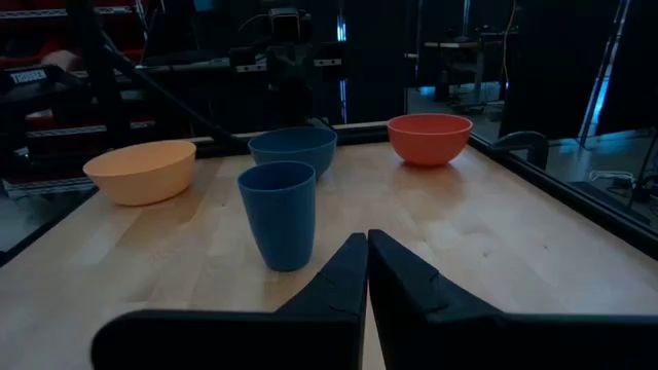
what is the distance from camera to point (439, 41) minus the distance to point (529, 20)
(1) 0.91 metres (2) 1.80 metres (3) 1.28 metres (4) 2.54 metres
(2) 1.80 metres
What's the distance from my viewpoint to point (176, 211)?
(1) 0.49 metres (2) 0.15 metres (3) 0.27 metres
(1) 0.49 metres
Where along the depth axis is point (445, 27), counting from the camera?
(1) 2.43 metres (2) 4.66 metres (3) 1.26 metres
(2) 4.66 metres
